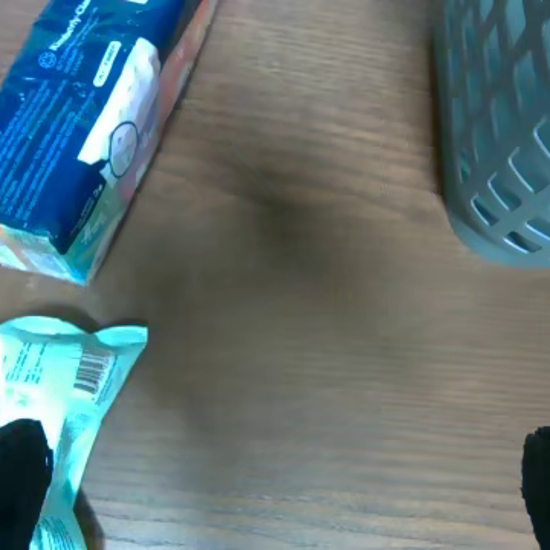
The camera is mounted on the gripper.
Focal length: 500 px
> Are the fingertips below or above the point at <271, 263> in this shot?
In the shot, the fingertips are below the point at <271, 263>.
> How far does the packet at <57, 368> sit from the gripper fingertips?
Estimated at 6 in.
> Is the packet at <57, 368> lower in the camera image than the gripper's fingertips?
No.
